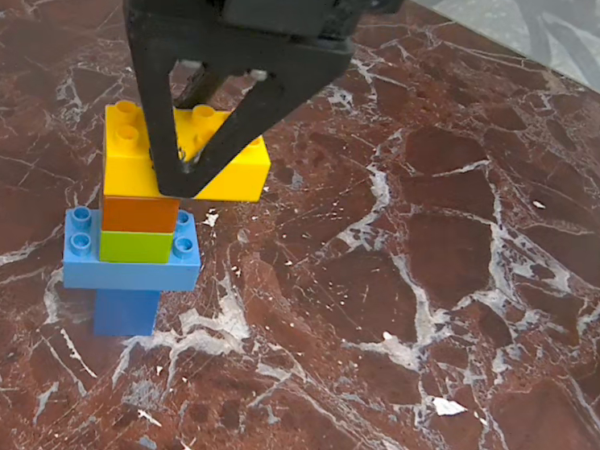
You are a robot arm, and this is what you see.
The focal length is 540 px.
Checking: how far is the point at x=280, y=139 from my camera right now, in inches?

Roughly 16.9 inches.

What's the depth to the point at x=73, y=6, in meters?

Depth: 0.477 meters.

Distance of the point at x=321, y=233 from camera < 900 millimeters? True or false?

True.

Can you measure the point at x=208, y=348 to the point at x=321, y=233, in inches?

Around 4.7 inches.

